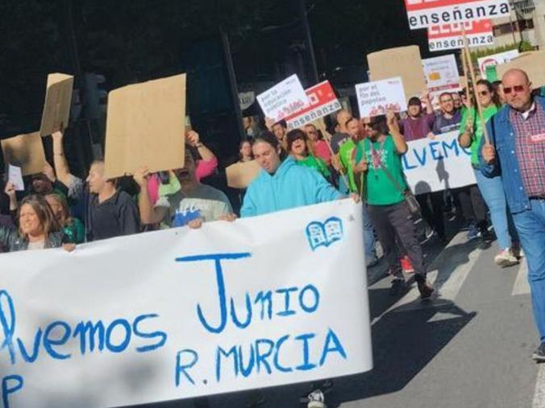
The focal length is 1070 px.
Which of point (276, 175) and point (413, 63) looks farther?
point (413, 63)

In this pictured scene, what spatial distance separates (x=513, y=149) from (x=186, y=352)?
2.37 metres

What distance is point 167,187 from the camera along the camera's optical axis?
7985 mm

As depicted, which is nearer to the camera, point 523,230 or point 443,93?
point 523,230

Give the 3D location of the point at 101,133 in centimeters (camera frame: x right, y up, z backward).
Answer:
(-314, 131, -1988)

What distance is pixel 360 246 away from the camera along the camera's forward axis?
6116mm

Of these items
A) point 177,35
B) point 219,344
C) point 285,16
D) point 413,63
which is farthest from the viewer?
point 285,16

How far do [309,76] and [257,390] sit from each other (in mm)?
23166

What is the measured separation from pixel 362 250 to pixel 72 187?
4.37 meters

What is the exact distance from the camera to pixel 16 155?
10.8 metres

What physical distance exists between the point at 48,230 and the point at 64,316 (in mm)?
575

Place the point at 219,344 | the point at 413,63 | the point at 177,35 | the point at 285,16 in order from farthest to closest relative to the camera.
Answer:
1. the point at 285,16
2. the point at 177,35
3. the point at 413,63
4. the point at 219,344

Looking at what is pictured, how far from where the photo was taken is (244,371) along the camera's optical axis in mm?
6072

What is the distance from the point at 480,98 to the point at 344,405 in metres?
4.15

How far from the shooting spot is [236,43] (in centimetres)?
2918

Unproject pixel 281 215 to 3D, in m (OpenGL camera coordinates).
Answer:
(0.05, -0.06, -6.12)

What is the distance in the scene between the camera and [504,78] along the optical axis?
6537mm

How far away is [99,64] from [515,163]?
1580 centimetres

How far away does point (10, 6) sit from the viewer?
18.5m

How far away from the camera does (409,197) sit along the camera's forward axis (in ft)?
33.2

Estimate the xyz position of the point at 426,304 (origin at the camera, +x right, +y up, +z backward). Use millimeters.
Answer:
(1280, -841, -8850)

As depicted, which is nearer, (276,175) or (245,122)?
(276,175)

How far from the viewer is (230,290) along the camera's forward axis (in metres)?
6.12
